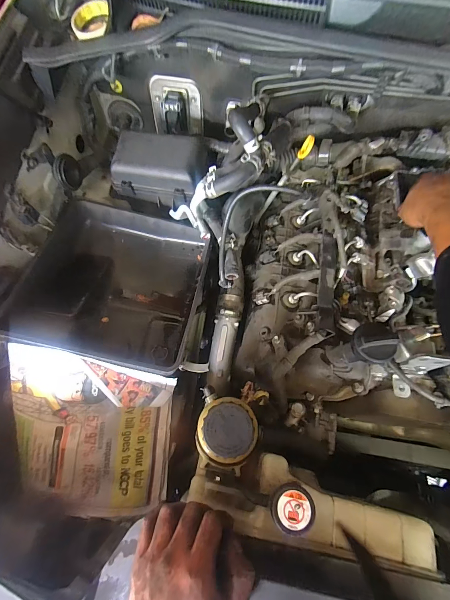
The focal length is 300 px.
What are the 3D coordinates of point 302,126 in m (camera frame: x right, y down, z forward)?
(0.159, -0.354, 0.606)

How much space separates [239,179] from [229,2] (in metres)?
0.279

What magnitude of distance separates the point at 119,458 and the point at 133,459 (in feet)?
0.085

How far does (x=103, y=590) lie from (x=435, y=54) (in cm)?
85.9

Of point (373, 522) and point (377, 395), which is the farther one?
point (377, 395)

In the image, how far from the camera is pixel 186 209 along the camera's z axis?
0.550 m

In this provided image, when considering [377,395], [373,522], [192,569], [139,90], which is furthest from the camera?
[139,90]

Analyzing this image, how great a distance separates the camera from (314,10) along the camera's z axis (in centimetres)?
45.5

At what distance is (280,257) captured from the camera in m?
0.625

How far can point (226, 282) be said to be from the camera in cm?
55.6

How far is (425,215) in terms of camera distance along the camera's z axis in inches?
16.67

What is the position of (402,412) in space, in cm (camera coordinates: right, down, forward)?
(28.2, 17.8, 47.1)

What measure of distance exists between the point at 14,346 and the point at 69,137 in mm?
485

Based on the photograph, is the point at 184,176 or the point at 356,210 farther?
the point at 184,176

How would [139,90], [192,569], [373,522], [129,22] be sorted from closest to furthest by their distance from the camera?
[192,569] → [373,522] → [129,22] → [139,90]

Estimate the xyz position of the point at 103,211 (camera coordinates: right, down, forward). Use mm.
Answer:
(-260, -189, 636)

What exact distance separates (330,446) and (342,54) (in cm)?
67.1

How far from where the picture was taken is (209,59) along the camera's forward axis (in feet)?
1.831

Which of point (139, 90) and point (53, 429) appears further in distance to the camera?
point (139, 90)

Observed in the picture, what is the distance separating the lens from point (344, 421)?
0.633 meters

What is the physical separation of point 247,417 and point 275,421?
0.618 feet

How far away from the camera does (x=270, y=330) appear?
0.559m

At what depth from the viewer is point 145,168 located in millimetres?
578
